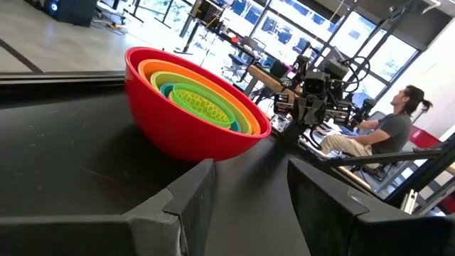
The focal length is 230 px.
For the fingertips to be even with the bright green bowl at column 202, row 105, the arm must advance 33 cm.
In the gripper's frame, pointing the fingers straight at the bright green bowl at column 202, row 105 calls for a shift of 6 cm left and 5 cm down.
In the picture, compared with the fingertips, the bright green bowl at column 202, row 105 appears higher.
